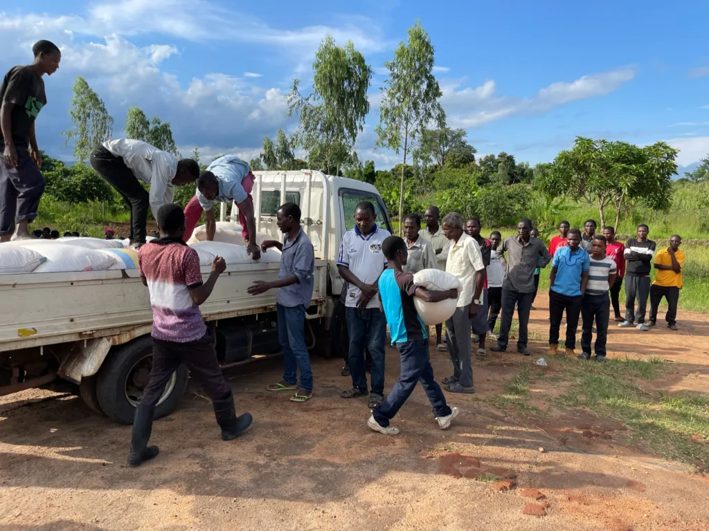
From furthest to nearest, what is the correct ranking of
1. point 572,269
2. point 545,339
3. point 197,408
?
point 545,339
point 572,269
point 197,408

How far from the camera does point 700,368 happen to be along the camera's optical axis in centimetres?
630

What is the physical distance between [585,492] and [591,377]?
279 cm

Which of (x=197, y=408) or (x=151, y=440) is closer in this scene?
(x=151, y=440)

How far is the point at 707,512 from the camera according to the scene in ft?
9.68

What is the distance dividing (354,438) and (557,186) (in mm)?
12894

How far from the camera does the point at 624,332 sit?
8.49 m

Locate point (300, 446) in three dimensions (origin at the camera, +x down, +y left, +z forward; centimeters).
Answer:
(133, 39, 364)

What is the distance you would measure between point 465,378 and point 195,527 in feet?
10.2

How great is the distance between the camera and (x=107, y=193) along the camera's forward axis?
23.3 metres

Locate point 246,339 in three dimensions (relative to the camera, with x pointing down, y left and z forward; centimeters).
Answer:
(70, 102, 470)

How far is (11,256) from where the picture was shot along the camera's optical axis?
3.02m

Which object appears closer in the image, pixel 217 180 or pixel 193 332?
pixel 193 332

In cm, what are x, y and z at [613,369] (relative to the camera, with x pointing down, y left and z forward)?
(126, -314, 604)

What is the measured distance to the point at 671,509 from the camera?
296 centimetres

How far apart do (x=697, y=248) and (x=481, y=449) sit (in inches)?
635

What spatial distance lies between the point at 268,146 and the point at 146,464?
24102 millimetres

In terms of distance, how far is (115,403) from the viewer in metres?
3.65

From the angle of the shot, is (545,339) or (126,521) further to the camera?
(545,339)

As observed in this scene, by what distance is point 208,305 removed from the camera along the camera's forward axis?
165 inches

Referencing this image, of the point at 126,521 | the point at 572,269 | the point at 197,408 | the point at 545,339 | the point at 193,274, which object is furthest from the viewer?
the point at 545,339

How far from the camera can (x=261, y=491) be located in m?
3.02

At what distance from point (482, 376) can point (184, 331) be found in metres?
3.58
